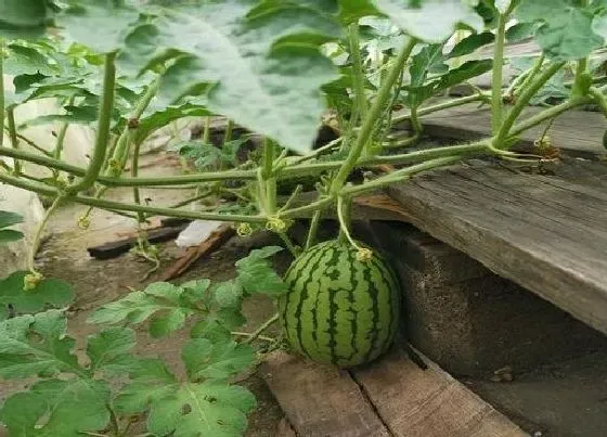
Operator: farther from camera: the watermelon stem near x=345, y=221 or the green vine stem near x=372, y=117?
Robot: Farther: the watermelon stem
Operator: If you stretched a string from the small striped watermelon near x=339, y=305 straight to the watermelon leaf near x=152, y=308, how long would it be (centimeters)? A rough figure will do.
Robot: Straight line: 25 centimeters.
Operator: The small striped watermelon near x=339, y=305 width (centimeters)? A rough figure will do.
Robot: 17 centimeters, roughly.
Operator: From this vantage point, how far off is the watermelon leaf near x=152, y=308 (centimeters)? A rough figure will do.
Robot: The camera is 147 centimeters from the watermelon leaf near x=152, y=308.
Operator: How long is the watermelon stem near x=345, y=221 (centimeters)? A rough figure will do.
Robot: Best guess, 7 centimeters.
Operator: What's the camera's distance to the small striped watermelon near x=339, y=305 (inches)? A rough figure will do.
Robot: The camera is 58 inches from the small striped watermelon near x=339, y=305.
